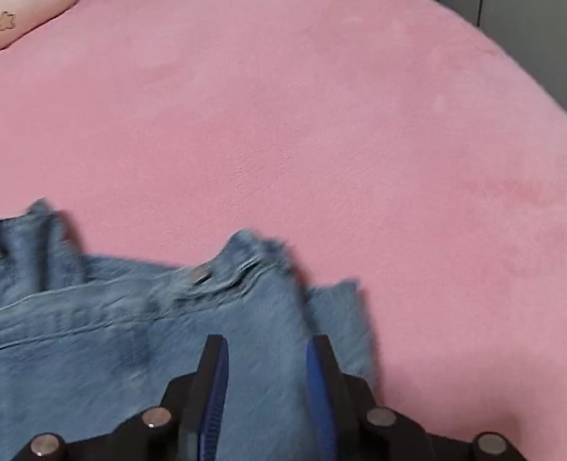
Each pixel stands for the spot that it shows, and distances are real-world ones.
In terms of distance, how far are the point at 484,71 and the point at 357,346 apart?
1.145ft

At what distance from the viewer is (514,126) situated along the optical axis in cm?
30.3

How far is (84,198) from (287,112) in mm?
219

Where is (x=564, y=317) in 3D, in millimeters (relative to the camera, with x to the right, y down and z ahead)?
(194, 56, 198)

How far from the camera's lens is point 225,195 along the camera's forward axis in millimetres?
302

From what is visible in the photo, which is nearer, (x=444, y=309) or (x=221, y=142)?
(x=444, y=309)

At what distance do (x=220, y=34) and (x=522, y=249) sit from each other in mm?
468

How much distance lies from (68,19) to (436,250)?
100.3 centimetres

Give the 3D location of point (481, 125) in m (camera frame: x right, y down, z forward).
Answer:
(0.187, -0.100, 0.308)

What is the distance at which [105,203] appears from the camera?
324 mm

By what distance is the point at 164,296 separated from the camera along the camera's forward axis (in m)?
0.25

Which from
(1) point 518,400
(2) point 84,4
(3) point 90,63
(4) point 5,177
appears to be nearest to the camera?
(1) point 518,400

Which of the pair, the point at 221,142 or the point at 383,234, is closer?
the point at 383,234

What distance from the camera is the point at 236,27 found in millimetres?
487

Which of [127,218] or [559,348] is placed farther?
[127,218]

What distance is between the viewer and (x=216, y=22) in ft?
1.67

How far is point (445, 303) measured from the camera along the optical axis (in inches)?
8.68

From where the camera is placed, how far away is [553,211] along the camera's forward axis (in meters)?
0.24

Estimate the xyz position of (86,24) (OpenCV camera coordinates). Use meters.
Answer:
(-0.440, -0.475, 0.670)

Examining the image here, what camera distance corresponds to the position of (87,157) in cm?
37.4

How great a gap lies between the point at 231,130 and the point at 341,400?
0.30 meters

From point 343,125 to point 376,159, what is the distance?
5.1 cm

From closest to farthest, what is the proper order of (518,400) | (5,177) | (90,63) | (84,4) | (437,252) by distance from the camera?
(518,400), (437,252), (5,177), (90,63), (84,4)
